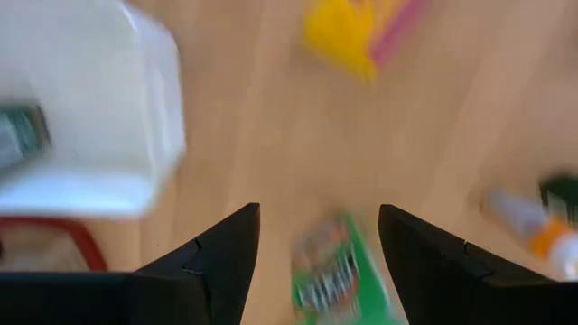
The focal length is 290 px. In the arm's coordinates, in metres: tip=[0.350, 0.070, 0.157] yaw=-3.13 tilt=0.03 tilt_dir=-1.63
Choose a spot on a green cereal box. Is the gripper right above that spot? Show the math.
Green cereal box: at (340, 293)
Where the gripper would land: (302, 129)
Gap right in the picture: about 0.025 m
Gap up in the picture: about -0.106 m
Picture right, in the arm's axes = (cos(yaw), sin(yaw)) = (cos(-3.13), sin(-3.13)) = (-1.000, -0.012)
Picture up, in the arm's axes = (-sin(yaw), cos(yaw)) = (0.012, -1.000)
Move = gap right * picture right + gap up * picture up = 0.025 * (-1.000, -0.012) + (-0.106) * (0.012, -1.000) = (-0.026, 0.106) m
New position = tip + move = (0.350, 0.070) + (-0.026, 0.106) = (0.324, 0.176) m
Length of the move = sqrt((-0.026)^2 + 0.106^2) = 0.109 m
Lined up (within 0.02 m)? 0.109 >= 0.02, so no
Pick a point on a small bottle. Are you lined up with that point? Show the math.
Small bottle: at (551, 238)
Where the gripper would land: (302, 129)
Gap right in the picture: about 0.183 m
Gap up in the picture: about -0.068 m
Picture right, in the arm's axes = (cos(yaw), sin(yaw)) = (cos(-3.13), sin(-3.13)) = (-1.000, -0.012)
Picture up, in the arm's axes = (-sin(yaw), cos(yaw)) = (0.012, -1.000)
Move = gap right * picture right + gap up * picture up = 0.183 * (-1.000, -0.012) + (-0.068) * (0.012, -1.000) = (-0.184, 0.066) m
New position = tip + move = (0.350, 0.070) + (-0.184, 0.066) = (0.166, 0.136) m
Length of the move = sqrt((-0.184)^2 + 0.066^2) = 0.195 m
Lined up (within 0.02 m)? 0.195 >= 0.02, so no
